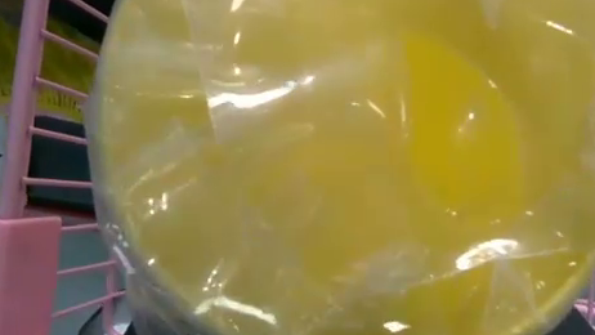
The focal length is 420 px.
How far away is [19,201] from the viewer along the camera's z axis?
0.164m

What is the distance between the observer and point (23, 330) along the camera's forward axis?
0.540ft

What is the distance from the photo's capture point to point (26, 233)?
16.2 cm

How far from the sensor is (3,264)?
156 millimetres

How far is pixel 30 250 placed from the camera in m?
0.164

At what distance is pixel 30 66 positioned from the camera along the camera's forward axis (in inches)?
6.56

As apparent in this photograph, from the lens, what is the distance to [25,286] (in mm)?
164
